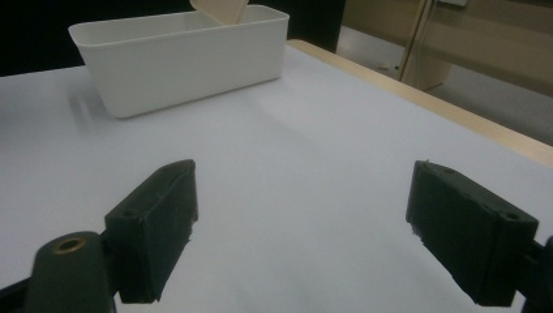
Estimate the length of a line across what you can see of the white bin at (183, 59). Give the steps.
Real span ≈ 25.6 cm
Edges: (91, 73), (286, 32)
Span in the image = √((286 − 91)² + (73 − 32)²) = 199 px
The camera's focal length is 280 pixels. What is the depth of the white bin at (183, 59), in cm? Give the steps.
Depth = focal length × real span / span in the image = 280 × 25.6 / 199 = 36.0 cm
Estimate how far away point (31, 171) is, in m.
0.276
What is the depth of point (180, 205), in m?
0.081
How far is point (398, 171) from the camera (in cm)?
29.7
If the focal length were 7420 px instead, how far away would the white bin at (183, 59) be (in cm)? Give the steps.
Depth = focal length × real span / span in the image = 7420 × 25.6 / 199 = 954.5 cm
